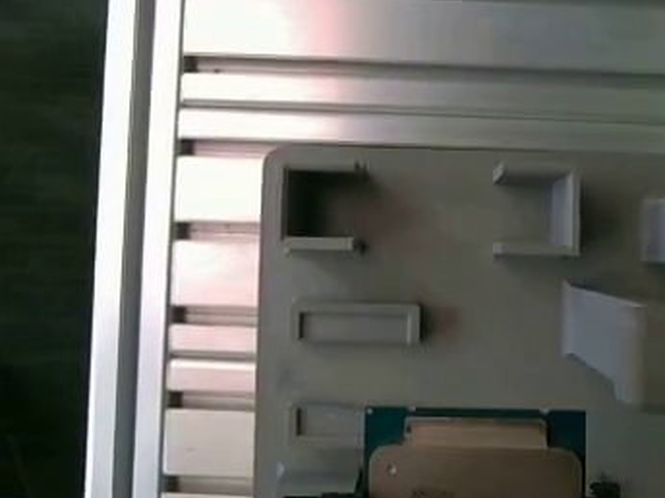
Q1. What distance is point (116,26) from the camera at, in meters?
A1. ~0.379m

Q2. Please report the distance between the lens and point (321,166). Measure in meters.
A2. ~0.326m

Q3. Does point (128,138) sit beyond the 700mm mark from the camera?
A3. no

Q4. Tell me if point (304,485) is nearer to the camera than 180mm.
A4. no

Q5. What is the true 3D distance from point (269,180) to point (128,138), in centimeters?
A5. ~7.2cm

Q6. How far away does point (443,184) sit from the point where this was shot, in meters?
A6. ~0.354m

